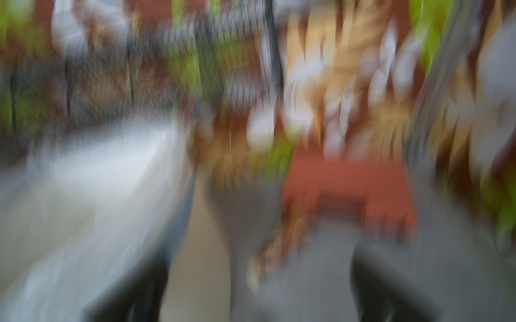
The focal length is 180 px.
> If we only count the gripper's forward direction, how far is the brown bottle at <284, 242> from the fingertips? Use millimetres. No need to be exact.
184
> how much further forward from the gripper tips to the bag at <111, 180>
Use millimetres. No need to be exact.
196
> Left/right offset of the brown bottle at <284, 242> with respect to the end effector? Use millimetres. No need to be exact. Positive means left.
-55
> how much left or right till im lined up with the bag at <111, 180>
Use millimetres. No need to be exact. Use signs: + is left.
241
